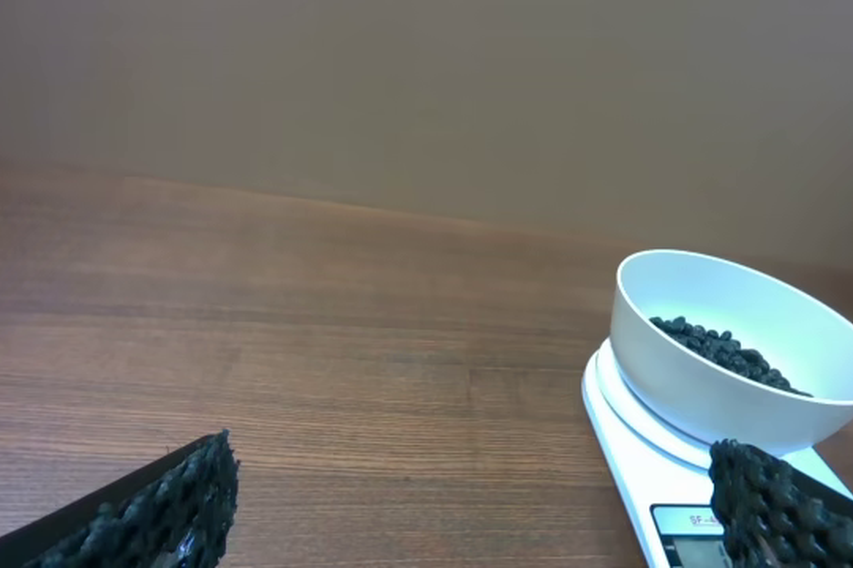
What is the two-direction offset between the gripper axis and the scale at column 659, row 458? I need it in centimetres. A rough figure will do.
right 10 centimetres / down 16 centimetres
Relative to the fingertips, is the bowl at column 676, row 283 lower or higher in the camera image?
higher
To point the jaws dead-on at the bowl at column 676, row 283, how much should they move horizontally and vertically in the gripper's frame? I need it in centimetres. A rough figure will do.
right 15 centimetres / down 10 centimetres
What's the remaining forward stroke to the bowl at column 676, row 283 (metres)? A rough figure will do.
0.29 metres
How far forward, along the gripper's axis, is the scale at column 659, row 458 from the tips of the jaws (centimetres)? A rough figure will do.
16 centimetres
